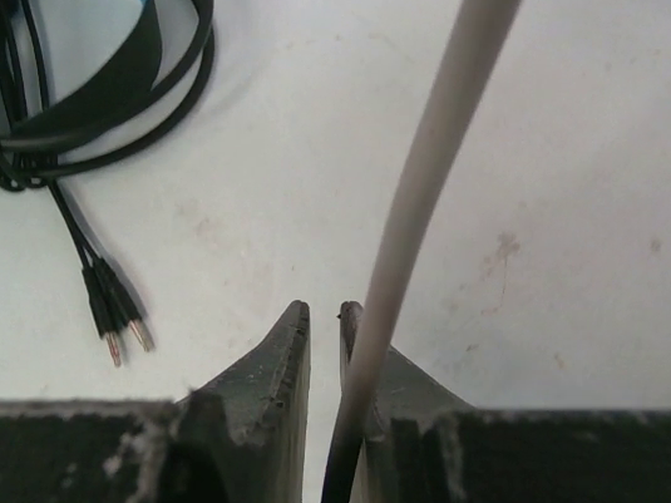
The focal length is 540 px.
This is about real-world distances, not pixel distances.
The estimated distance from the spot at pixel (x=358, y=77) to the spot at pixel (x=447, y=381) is 162 mm.
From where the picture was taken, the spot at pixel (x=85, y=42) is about 288 mm away.
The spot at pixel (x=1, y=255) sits 243 mm from the camera.
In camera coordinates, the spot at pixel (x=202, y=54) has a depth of 284 mm.
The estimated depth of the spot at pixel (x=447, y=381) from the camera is 229 mm.
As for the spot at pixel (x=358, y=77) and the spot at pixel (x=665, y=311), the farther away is the spot at pixel (x=358, y=77).
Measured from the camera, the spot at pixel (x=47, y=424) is 34 mm away.
